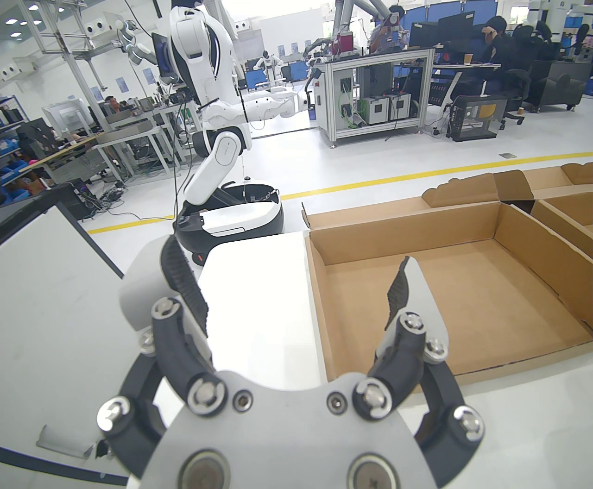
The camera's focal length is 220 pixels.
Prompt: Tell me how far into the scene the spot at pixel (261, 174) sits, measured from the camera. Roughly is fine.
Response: 259 centimeters

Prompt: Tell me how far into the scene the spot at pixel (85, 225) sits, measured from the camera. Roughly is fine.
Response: 244 centimeters

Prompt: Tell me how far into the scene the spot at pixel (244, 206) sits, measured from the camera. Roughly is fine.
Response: 141 centimeters

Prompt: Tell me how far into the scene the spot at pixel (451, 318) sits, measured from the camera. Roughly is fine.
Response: 27 centimeters

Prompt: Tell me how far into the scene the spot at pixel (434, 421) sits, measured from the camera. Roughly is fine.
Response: 6 centimeters

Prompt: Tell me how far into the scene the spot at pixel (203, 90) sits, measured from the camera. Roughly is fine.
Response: 92 centimeters

